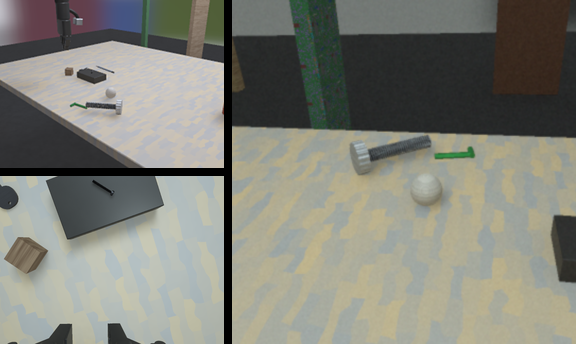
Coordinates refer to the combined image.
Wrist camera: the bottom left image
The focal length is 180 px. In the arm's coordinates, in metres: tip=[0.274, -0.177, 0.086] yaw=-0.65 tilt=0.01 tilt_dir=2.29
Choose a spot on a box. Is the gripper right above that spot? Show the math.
Box: at (97, 203)
Where the gripper would land: (98, 278)
Offset right in the picture ≈ 0.002 m
Offset up in the picture ≈ 0.093 m
Picture right, in the arm's axes = (cos(yaw), sin(yaw)) = (cos(-0.65), sin(-0.65)) = (0.796, -0.605)
Picture up, in the arm's axes = (-sin(yaw), cos(yaw)) = (0.605, 0.796)
Move = offset right × picture right + offset up × picture up = 0.002 × (0.796, -0.605) + 0.093 × (0.605, 0.796) = (0.058, 0.073) m
Goal = tip + move = (0.274, -0.177) + (0.058, 0.073) = (0.332, -0.104) m
Distance to move = √(0.058² + 0.073²) = 0.093 m
Lined up (within 0.02 m)? 0.093 ≥ 0.02, so no
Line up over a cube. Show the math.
Cube: at (25, 254)
Where the gripper would land: (98, 278)
Offset right in the picture ≈ -0.083 m
Offset up in the picture ≈ 0.036 m
Picture right, in the arm's axes = (cos(yaw), sin(yaw)) = (cos(-0.65), sin(-0.65)) = (0.796, -0.605)
Picture up, in the arm's axes = (-sin(yaw), cos(yaw)) = (0.605, 0.796)
Move = offset right × picture right + offset up × picture up = -0.083 × (0.796, -0.605) + 0.036 × (0.605, 0.796) = (-0.044, 0.079) m
Goal = tip + move = (0.274, -0.177) + (-0.044, 0.079) = (0.230, -0.098) m
Distance to move = √((-0.044)² + 0.079²) = 0.090 m
Already lined up (within 0.02 m)? 0.090 ≥ 0.02, so no
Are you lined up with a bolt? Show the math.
Bolt: at (103, 187)
Where the gripper would land: (98, 278)
Offset right in the picture ≈ 0.009 m
Offset up in the picture ≈ 0.110 m
Picture right, in the arm's axes = (cos(yaw), sin(yaw)) = (cos(-0.65), sin(-0.65)) = (0.796, -0.605)
Picture up, in the arm's axes = (-sin(yaw), cos(yaw)) = (0.605, 0.796)
Move = offset right × picture right + offset up × picture up = 0.009 × (0.796, -0.605) + 0.110 × (0.605, 0.796) = (0.074, 0.082) m
Goal = tip + move = (0.274, -0.177) + (0.074, 0.082) = (0.348, -0.095) m
Distance to move = √(0.074² + 0.082²) = 0.110 m
Lined up (within 0.02 m)? 0.110 ≥ 0.02, so no
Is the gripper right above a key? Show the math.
Key: at (3, 192)
Where the gripper would land: (98, 278)
Offset right in the picture ≈ -0.120 m
Offset up in the picture ≈ 0.115 m
Picture right, in the arm's axes = (cos(yaw), sin(yaw)) = (cos(-0.65), sin(-0.65)) = (0.796, -0.605)
Picture up, in the arm's axes = (-sin(yaw), cos(yaw)) = (0.605, 0.796)
Move = offset right × picture right + offset up × picture up = -0.120 × (0.796, -0.605) + 0.115 × (0.605, 0.796) = (-0.026, 0.164) m
Goal = tip + move = (0.274, -0.177) + (-0.026, 0.164) = (0.248, -0.013) m
Distance to move = √((-0.026)² + 0.164²) = 0.166 m
Lined up (within 0.02 m)? 0.166 ≥ 0.02, so no
